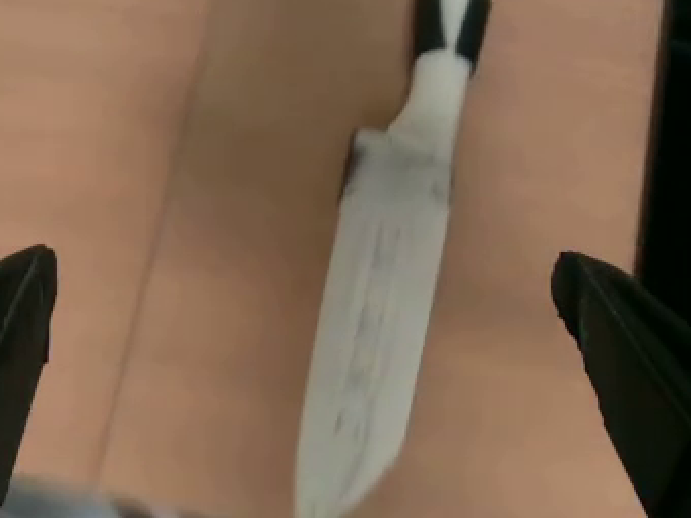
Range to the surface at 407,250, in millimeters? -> 267 millimeters
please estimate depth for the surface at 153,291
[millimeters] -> 267 millimeters
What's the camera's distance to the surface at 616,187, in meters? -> 0.296 meters
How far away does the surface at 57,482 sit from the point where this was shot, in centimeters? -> 24.7 centimeters
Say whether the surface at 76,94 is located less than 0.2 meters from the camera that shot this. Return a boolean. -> False
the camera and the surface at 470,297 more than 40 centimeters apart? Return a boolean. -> False
